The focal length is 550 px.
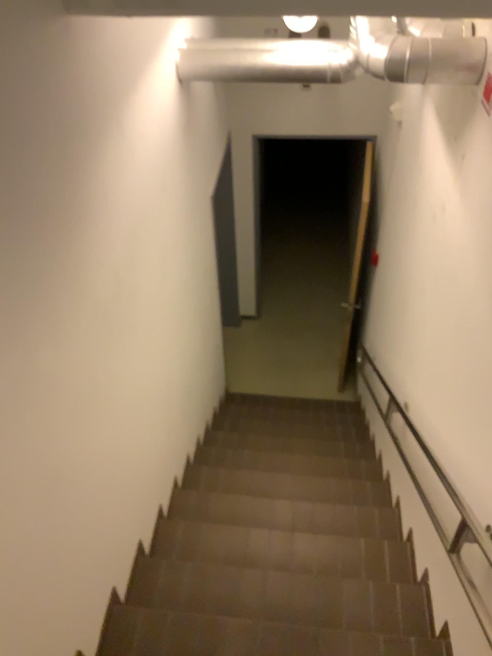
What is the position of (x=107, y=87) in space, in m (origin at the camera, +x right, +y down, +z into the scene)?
(-0.43, -0.73, 1.71)

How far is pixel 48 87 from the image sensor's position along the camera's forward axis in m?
1.33

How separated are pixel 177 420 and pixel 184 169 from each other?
4.26ft

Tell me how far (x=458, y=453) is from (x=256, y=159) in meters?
3.53

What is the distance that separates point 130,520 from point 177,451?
82cm

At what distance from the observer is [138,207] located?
2.11 m

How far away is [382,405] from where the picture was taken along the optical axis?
3498mm

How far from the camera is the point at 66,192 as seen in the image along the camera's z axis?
4.80ft

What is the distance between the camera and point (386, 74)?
1890mm

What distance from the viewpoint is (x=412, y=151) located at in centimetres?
300

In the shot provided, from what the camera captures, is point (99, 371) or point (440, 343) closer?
point (99, 371)

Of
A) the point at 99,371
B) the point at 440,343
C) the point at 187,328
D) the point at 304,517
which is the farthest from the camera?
the point at 187,328

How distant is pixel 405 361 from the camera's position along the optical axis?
113 inches

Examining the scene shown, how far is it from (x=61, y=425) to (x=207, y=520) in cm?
144

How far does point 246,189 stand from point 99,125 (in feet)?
10.3

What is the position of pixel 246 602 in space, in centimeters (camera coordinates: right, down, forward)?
(0, 107, 210)

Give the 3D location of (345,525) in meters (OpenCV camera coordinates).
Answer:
(0.50, 1.01, 2.72)

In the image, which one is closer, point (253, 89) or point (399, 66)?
point (399, 66)

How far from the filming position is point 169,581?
86.9 inches

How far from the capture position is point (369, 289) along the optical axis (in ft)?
14.8

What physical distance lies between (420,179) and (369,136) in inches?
72.0

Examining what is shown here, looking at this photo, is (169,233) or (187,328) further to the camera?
(187,328)

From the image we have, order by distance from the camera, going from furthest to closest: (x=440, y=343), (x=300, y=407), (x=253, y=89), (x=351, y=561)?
1. (x=300, y=407)
2. (x=253, y=89)
3. (x=351, y=561)
4. (x=440, y=343)
